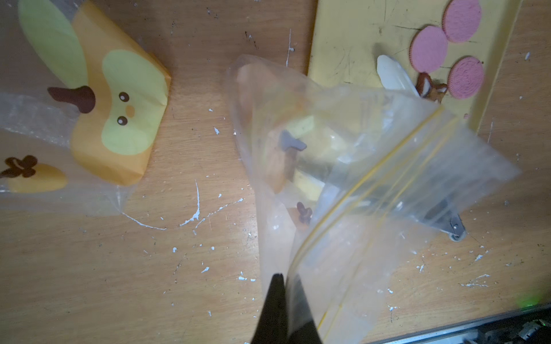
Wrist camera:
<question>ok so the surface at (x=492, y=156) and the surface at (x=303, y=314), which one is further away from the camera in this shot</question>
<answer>the surface at (x=492, y=156)</answer>
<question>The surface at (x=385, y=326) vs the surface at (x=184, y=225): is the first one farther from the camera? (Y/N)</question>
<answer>Y</answer>
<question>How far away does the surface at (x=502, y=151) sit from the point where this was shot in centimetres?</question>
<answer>26.5 centimeters</answer>
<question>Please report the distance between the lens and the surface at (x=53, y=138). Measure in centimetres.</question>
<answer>13.9 centimeters</answer>
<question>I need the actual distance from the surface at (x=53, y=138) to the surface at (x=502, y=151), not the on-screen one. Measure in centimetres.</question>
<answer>48.7 centimeters</answer>
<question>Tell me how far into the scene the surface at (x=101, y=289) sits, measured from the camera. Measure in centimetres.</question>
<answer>23.8 centimeters</answer>
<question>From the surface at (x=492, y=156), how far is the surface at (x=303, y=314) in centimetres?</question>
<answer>34.0 centimeters</answer>
